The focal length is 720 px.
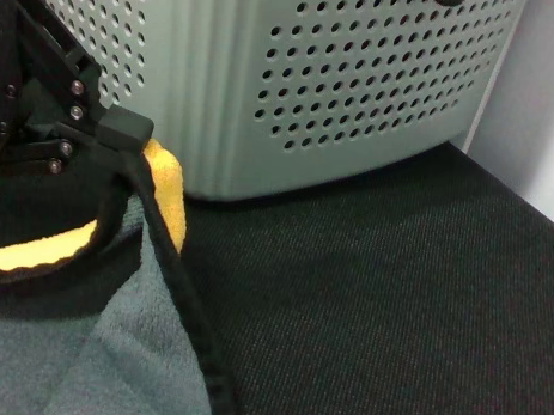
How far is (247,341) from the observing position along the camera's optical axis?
0.944ft

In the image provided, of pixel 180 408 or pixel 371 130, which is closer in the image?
pixel 180 408

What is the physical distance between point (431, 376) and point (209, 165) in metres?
0.14

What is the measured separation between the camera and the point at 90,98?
243mm

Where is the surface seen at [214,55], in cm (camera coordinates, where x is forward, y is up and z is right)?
(30.3, 6.3, -2.6)

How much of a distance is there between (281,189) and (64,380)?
15.1 cm

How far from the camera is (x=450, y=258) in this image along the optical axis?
358 millimetres

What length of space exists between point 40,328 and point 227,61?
0.429ft

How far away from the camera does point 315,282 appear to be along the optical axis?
1.064ft

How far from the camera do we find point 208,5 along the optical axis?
0.954 feet

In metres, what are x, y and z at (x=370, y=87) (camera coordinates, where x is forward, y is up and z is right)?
(0.354, 0.058, 0.045)

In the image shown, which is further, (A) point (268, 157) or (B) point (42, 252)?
(A) point (268, 157)

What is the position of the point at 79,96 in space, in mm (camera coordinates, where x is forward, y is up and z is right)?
(242, 37, -65)

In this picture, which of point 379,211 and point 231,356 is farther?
point 379,211

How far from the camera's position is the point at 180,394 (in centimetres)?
25.7

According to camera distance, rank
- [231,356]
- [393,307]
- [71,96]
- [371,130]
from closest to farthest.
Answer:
[71,96], [231,356], [393,307], [371,130]

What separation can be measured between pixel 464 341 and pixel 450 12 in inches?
6.22

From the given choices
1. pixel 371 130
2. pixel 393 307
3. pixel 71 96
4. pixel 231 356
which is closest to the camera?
pixel 71 96

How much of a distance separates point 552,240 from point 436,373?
0.434 feet

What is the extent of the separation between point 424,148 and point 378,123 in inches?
2.32

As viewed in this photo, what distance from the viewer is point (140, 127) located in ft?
0.83

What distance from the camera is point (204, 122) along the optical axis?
0.33m

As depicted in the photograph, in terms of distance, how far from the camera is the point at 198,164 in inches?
13.35
